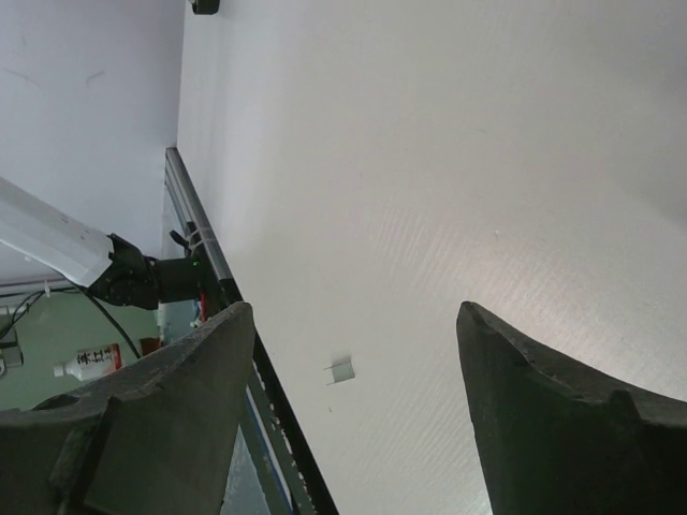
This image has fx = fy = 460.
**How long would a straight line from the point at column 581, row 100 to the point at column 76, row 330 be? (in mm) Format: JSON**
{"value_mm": 1134}

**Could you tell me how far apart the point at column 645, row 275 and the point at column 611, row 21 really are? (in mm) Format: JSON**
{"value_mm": 91}

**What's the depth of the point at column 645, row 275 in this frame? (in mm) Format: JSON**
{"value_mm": 157}

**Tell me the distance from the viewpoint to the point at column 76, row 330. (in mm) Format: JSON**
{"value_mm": 1046}

